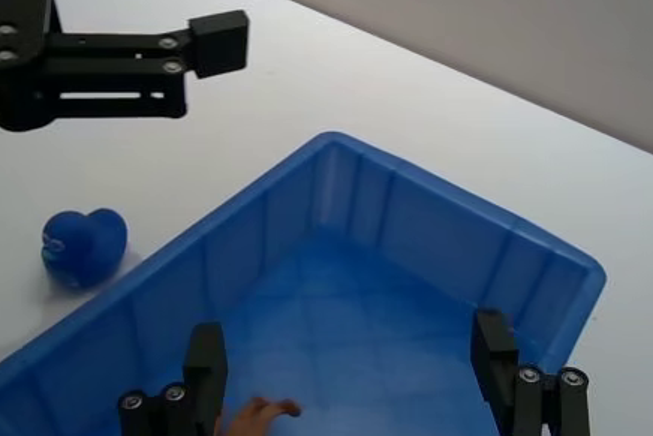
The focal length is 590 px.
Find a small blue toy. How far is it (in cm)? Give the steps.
Location: (83, 252)
Opposite edges: (42, 248), (125, 248)
Apparent size = 125 − 42 = 83 px
Physical size ≈ 4.4 cm
Depth = focal length × physical size ÷ apparent size = 590 × 4.4 ÷ 83 = 31.3 cm
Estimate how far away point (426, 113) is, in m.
0.522
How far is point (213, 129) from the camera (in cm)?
47.4
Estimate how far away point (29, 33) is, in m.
0.158
